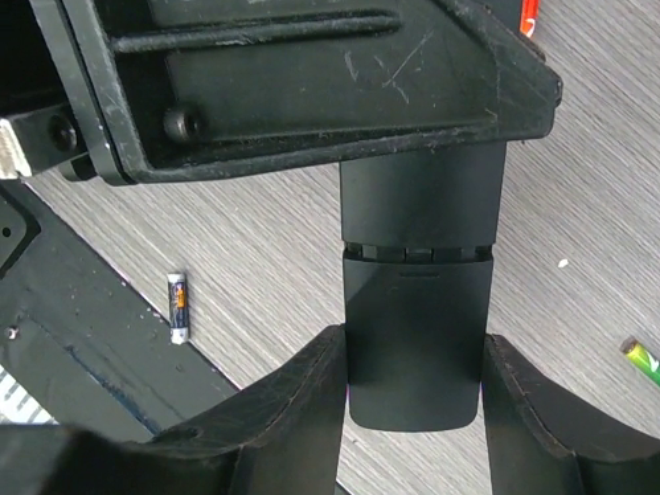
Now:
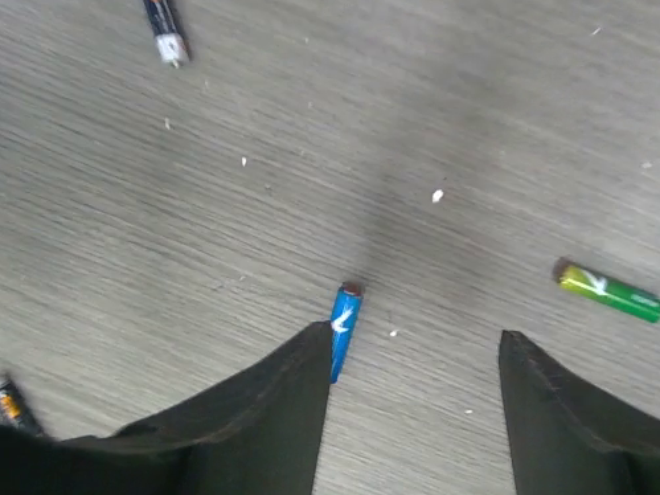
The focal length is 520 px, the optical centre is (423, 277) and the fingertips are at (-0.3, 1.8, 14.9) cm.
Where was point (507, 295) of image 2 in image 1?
[584, 349]
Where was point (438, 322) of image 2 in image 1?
[527, 351]
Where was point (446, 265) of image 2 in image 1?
[550, 312]
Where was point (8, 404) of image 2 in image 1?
[179, 296]
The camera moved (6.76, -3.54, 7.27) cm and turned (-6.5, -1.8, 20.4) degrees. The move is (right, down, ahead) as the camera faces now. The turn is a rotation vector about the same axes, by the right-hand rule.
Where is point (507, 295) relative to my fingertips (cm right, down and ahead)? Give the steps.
Same point in image 1: (584, 349)
Lens distortion: small
Corrected for the turn = (584, 349) rotated by (6.5, 1.8, -20.4) degrees = (606, 227)
Disparity in x = 606 - 507 = 99 px
Pixels from centre = 606 - 423 = 183 px
Depth = (focal length * move right - pixels from centre * move ahead) / disparity = (520 * 6.76 - 183 * 7.27) / 99 = (3515.2 - 1330.41) / 99 = 2184.79 / 99 = 22.1 cm
Right of the camera = (x - centre x) * depth / focal length = (507 - 423) * 22.1 / 520 = 3.6 cm
Down from the camera = (y - centre y) * depth / focal length = (295 - 277) * 22.1 / 520 = 0.8 cm
From the fingertips = (right, down, depth) - fingertips = (3.6, 0.8, 22.1) - (-0.3, 1.8, 14.9) = (3.9, -1.0, 7.2) cm
If I closed now, would that point be between the fingertips? no
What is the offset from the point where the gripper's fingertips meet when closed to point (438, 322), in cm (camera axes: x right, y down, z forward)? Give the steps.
Same point in image 1: (527, 351)
Lens distortion: small
Corrected for the turn = (527, 351) rotated by (6.5, 1.8, -20.4) degrees = (552, 249)
Disparity in x = 552 - 438 = 114 px
Pixels from centre = 552 - 423 = 129 px
Depth = (focal length * move right - pixels from centre * move ahead) / disparity = (520 * 6.76 - 129 * 7.27) / 114 = (3515.2 - 937.83) / 114 = 2577.37 / 114 = 22.6 cm
Right of the camera = (x - centre x) * depth / focal length = (438 - 423) * 22.6 / 520 = 0.7 cm
Down from the camera = (y - centre y) * depth / focal length = (322 - 277) * 22.6 / 520 = 2.0 cm
From the fingertips = (right, down, depth) - fingertips = (0.7, 2.0, 22.6) - (-0.3, 1.8, 14.9) = (1.0, 0.2, 7.7) cm
If I closed now, would that point be between the fingertips? no
